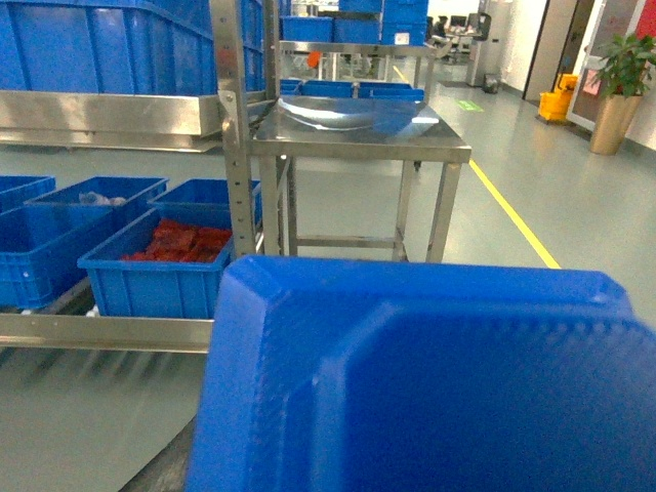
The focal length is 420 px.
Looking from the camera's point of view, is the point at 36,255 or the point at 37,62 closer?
the point at 37,62

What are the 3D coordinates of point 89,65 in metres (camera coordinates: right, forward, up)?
(-0.457, 0.758, 0.355)

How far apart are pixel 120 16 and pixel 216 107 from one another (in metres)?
0.228

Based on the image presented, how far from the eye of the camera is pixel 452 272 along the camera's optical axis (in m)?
0.073

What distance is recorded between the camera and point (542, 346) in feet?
0.197

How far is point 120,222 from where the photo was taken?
1.469 m

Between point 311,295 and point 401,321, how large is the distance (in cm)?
1.6

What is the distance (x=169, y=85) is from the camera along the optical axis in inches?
33.72

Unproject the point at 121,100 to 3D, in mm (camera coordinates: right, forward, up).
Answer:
(-404, 769, 292)

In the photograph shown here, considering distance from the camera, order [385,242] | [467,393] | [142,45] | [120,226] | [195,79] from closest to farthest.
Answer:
[467,393] → [142,45] → [195,79] → [120,226] → [385,242]

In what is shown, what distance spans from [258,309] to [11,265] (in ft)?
4.208

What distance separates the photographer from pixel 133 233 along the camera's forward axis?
127.3cm

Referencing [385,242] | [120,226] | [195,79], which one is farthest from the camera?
[385,242]

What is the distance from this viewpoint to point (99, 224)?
52.93 inches

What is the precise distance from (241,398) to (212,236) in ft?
4.490

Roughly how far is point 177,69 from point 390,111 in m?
0.724

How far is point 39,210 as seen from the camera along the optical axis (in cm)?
140.3

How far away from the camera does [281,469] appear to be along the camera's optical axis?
2.17 inches

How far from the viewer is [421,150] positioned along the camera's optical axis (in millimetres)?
1024

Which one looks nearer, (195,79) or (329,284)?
(329,284)

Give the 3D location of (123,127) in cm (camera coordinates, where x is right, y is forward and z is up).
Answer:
(-41.2, 79.2, 25.0)

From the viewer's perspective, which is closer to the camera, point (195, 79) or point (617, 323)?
point (617, 323)
